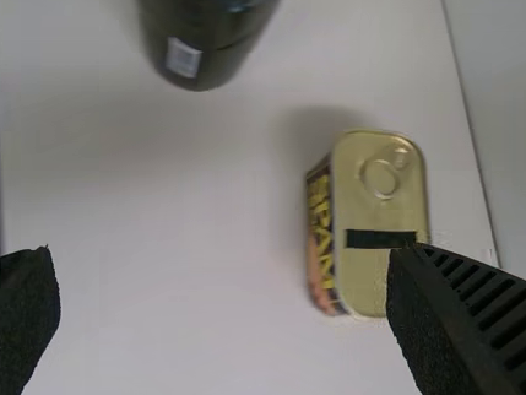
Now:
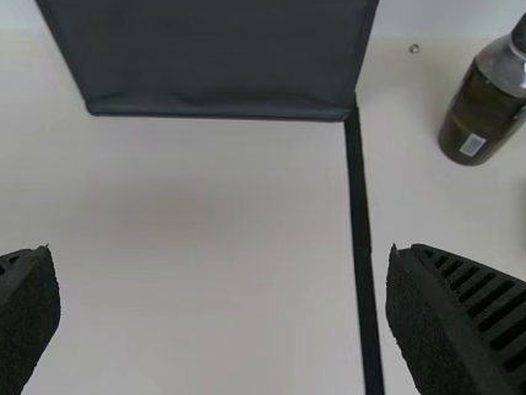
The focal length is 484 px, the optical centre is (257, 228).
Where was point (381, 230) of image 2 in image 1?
[25, 232]
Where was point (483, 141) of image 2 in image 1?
[197, 54]
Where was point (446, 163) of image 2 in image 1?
[157, 84]
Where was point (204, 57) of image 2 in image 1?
out of view
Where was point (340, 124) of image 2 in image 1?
out of view
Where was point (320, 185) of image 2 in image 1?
out of view
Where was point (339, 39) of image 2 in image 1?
out of view
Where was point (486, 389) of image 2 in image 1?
on the gripper
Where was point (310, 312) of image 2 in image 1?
out of view
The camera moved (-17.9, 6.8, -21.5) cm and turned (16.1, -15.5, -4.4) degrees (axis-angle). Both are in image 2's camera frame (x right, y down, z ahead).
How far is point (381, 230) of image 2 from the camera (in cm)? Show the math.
Same point in image 1: (25, 232)
Lens distortion: small
Without the rotation = (25, 232) rotated by (-16.1, 15.5, 4.4) degrees = (161, 354)
Shift in x = 161 - 381 = -220 px
Pixels from centre = 161 - 257 = -96 px
Depth = (focal length · move right - pixels from centre · move ahead) / shift = (484 · (-17.9) - (-96) · (-21.5)) / (-220) = (-8663.6 - 2064) / (-220) = -10727.6 / (-220) = 48.8 cm
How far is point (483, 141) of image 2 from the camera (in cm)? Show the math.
Same point in image 1: (197, 54)
Lens distortion: small
Without the rotation = (197, 54) rotated by (-16.1, 15.5, 4.4) degrees = (337, 198)
Shift in x = 337 - 483 = -146 px
Pixels from centre = 337 - 257 = 80 px
Depth = (focal length · move right - pixels from centre · move ahead) / shift = (484 · (-17.9) - 80 · (-21.5)) / (-146) = (-8663.6 - (-1720)) / (-146) = -6943.6 / (-146) = 47.6 cm
